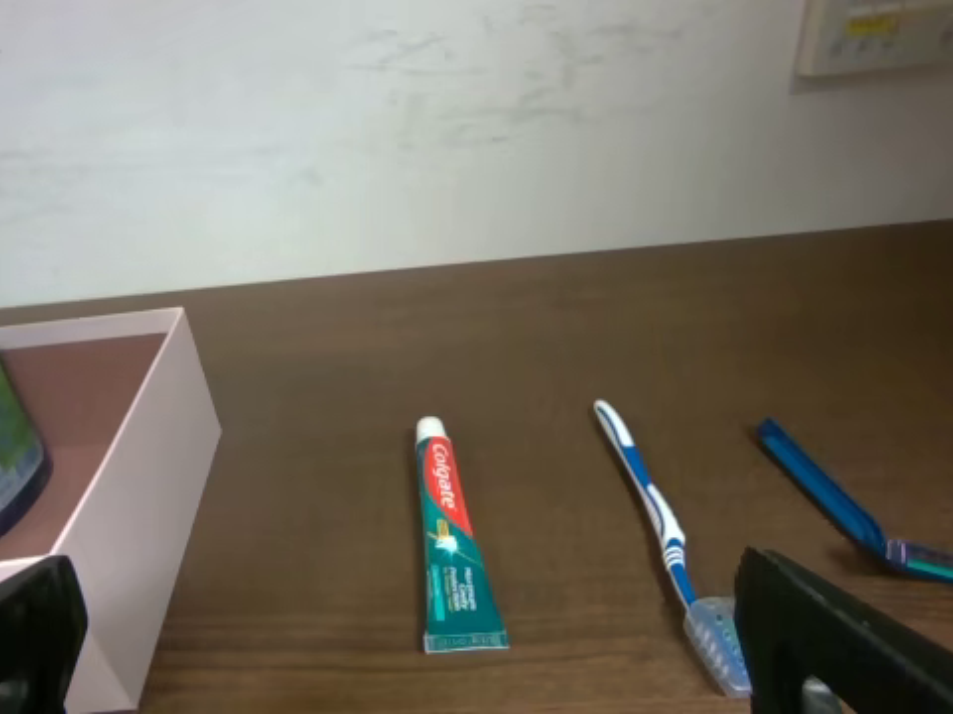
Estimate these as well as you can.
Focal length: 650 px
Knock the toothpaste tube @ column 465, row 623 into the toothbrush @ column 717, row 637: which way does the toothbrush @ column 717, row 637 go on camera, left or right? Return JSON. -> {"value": "right"}
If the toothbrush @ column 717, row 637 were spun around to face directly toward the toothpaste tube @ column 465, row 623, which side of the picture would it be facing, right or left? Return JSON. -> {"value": "left"}
